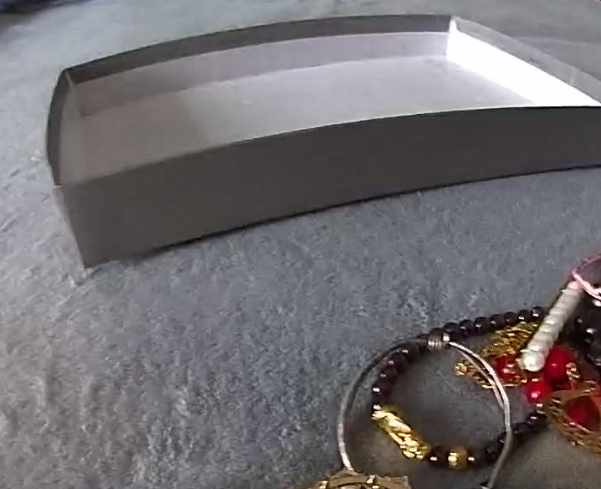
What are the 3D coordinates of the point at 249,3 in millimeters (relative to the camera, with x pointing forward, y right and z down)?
(617, -63, -308)

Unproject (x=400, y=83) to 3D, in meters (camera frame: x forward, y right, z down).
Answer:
(0.338, 0.065, -0.109)

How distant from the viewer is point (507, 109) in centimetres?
21.0

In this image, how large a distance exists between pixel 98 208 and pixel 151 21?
0.498 meters

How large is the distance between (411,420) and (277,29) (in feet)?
0.967

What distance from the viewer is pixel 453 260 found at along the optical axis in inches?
7.28

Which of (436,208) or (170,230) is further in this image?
(436,208)

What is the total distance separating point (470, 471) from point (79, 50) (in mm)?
542

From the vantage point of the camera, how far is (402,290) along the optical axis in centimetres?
17.2

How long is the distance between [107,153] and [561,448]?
25.0 centimetres

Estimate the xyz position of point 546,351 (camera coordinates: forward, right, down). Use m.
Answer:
(0.134, 0.069, 0.027)

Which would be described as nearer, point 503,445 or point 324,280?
point 503,445

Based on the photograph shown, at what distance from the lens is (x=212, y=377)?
143 mm

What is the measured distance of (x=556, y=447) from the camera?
0.120 metres

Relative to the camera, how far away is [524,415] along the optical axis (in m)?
0.129

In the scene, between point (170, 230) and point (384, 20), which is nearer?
point (170, 230)

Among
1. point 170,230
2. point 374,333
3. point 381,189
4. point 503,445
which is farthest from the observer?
point 381,189

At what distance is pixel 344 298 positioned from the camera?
0.555 ft

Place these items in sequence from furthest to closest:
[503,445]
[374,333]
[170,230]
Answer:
[170,230]
[374,333]
[503,445]

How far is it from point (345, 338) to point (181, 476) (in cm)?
6.3

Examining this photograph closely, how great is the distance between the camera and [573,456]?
4.61 inches

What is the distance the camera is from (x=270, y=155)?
18.5 centimetres

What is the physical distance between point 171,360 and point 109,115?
221mm
